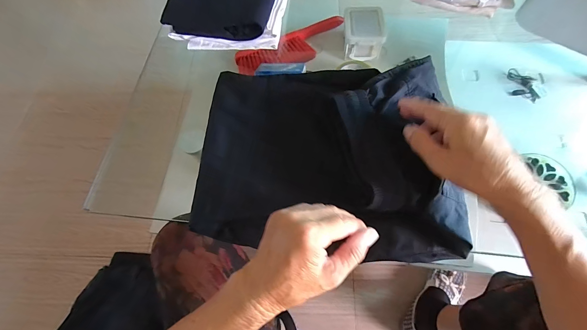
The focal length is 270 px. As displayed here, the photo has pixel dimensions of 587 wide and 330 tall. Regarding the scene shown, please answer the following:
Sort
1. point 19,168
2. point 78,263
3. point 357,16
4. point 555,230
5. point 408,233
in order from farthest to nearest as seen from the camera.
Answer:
1. point 19,168
2. point 78,263
3. point 357,16
4. point 408,233
5. point 555,230

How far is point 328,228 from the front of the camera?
238mm

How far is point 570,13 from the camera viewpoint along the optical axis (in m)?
0.445

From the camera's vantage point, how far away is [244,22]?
0.448 m

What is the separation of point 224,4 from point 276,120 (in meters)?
0.243

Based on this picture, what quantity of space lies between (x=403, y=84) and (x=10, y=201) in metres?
1.611

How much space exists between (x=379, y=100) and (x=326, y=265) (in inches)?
8.92

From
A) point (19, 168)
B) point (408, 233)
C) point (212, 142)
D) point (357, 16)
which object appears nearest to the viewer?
point (408, 233)

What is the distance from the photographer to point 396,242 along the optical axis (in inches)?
13.43

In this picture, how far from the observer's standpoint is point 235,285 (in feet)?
0.850

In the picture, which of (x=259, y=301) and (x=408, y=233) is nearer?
(x=259, y=301)

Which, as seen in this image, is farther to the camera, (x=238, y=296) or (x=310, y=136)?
(x=310, y=136)

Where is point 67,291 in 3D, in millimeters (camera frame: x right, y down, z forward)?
(-744, 418, 888)

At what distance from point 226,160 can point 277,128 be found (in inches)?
3.58

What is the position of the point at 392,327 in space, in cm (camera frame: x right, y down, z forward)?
(25.8, 42.5, 70.6)

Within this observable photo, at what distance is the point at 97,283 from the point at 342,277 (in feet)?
2.641

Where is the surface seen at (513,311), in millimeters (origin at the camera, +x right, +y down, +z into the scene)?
(333, 222, 409)

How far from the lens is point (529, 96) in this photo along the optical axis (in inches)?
27.97

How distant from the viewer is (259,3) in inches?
18.17

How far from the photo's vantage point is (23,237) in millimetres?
1153

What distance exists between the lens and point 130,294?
0.686m

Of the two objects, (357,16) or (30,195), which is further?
(30,195)

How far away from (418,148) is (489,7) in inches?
15.68
